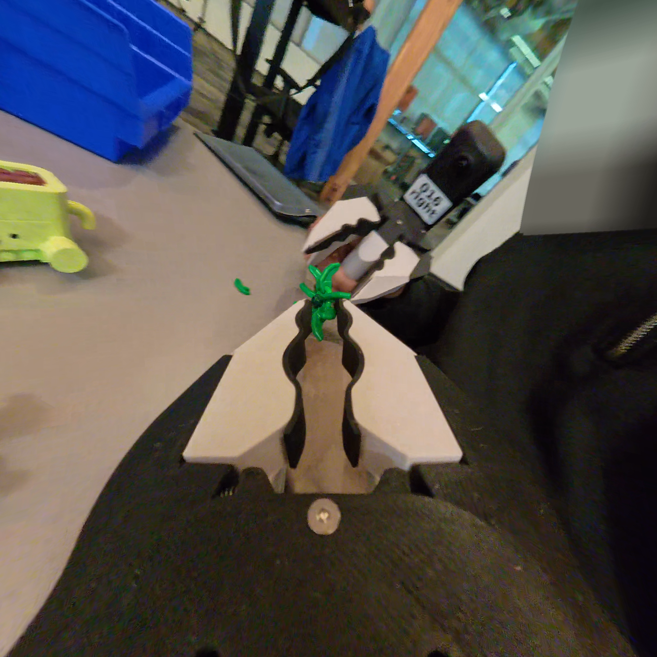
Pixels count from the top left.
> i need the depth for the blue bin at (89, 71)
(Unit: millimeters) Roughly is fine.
204 millimeters.
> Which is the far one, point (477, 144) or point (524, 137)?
Point (524, 137).
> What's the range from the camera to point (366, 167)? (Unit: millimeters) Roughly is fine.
3949 millimeters.
